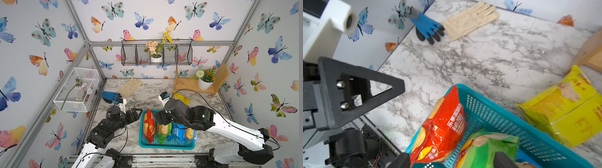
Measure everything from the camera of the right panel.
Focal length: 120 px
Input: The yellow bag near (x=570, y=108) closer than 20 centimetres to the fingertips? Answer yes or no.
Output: No.
